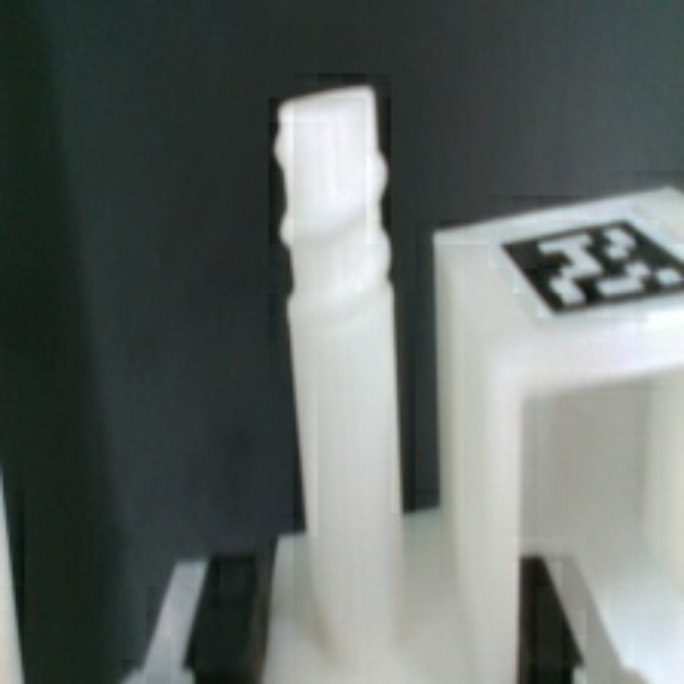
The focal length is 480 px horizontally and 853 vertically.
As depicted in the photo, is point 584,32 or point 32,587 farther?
point 584,32

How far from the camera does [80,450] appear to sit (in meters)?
0.16

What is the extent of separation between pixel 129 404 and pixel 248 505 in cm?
4.3

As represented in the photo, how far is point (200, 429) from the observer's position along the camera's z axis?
157 millimetres

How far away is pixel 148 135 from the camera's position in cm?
16.8

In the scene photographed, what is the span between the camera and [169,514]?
153 mm

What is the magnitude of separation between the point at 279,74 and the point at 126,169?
0.06 m

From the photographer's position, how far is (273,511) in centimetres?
15.4

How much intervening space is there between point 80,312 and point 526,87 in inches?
6.21

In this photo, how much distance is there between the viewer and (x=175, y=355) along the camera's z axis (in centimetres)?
15.9

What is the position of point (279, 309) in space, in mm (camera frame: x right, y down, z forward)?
(-23, -5, 161)

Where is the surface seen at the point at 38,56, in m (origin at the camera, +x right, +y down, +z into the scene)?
(-0.110, -0.056, 0.172)

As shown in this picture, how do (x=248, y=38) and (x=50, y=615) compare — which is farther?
(x=248, y=38)

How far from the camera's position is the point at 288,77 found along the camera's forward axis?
0.560 ft

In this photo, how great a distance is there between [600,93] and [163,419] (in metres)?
0.16

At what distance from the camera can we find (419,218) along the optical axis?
0.538 ft

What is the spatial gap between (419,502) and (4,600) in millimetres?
126

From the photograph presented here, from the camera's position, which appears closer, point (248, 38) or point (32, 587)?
point (32, 587)

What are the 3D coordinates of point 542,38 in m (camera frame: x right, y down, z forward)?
(0.069, -0.059, 0.171)

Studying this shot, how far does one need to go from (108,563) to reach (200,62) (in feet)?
0.33

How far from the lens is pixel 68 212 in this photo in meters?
0.17
